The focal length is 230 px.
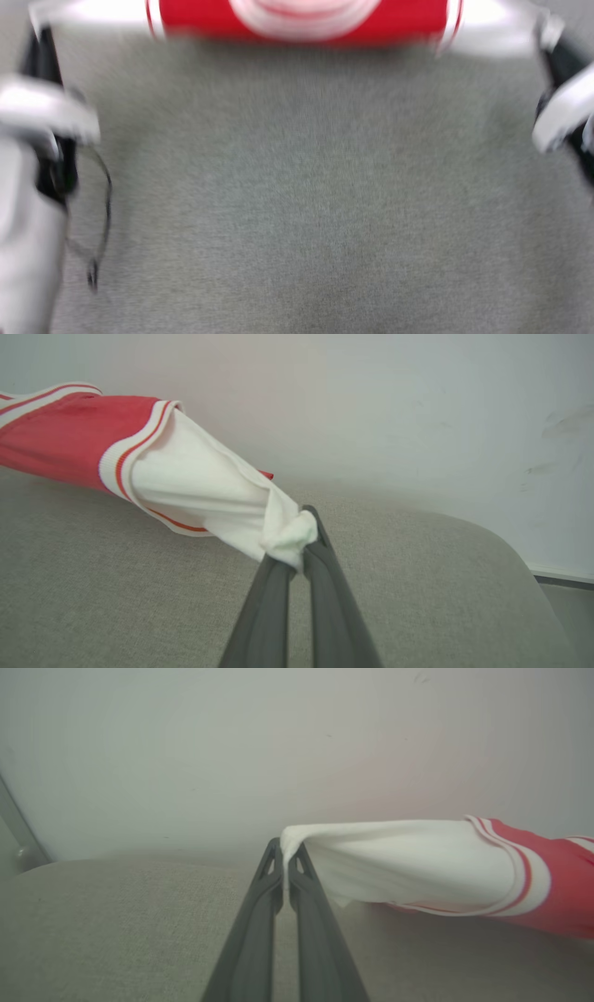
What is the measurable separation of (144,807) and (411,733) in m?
0.47

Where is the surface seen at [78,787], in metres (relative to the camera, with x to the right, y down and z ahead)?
(-0.395, -0.075, 0.401)

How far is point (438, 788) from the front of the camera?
37.6 cm

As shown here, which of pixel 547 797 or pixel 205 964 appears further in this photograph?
pixel 547 797

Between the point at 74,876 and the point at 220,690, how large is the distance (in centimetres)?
31.0

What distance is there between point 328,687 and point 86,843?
22.09 inches

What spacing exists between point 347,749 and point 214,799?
239 millimetres

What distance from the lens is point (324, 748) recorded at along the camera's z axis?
35.1cm

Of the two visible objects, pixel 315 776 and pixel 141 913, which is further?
pixel 315 776

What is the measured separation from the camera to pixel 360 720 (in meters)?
0.33

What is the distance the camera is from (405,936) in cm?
25.5

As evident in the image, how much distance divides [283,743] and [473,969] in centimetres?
36.8

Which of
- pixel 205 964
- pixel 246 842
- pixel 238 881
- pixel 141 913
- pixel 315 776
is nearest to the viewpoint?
pixel 205 964

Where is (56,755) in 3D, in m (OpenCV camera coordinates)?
(-0.411, -0.126, 0.370)

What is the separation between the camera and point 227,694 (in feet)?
1.05

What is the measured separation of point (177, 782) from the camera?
0.39m

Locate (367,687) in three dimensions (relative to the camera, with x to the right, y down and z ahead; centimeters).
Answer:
(10.0, -19.5, 30.9)

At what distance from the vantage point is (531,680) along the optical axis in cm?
29.5

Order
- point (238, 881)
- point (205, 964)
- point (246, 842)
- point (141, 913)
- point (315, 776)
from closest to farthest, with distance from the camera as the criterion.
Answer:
point (205, 964) → point (141, 913) → point (238, 881) → point (315, 776) → point (246, 842)

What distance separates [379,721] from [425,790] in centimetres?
14.2

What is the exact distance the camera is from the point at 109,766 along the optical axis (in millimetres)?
378

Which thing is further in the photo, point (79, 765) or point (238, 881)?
point (79, 765)

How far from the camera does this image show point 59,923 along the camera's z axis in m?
0.21
